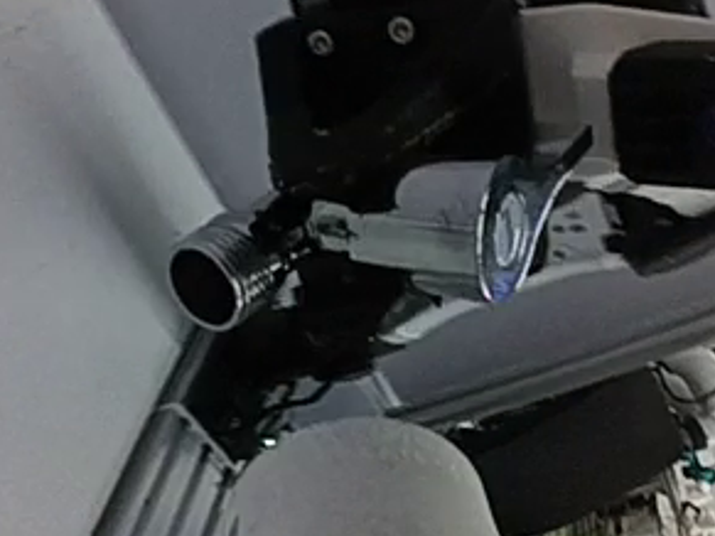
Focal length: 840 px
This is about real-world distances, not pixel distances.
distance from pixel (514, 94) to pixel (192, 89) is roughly 636 mm
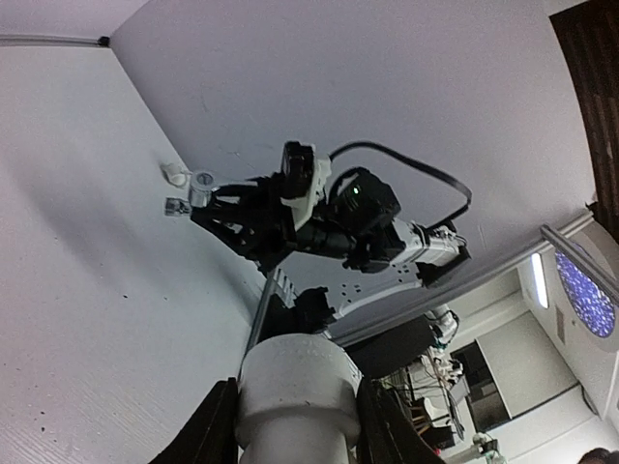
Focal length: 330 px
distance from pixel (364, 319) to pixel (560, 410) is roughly 4847 mm
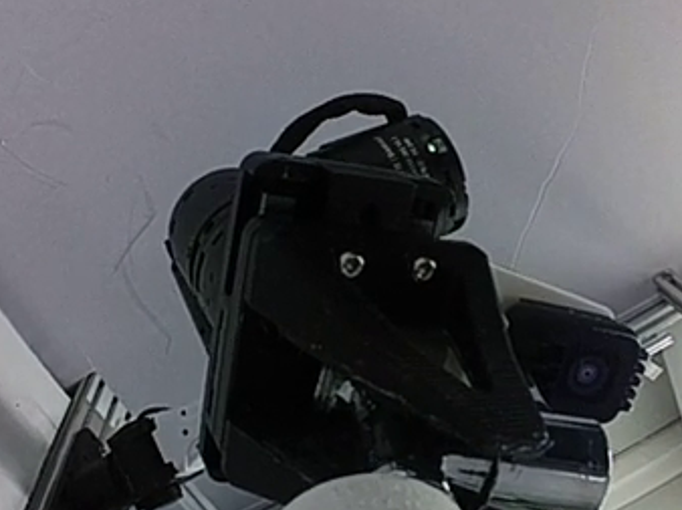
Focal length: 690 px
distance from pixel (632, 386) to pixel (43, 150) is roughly 695 mm
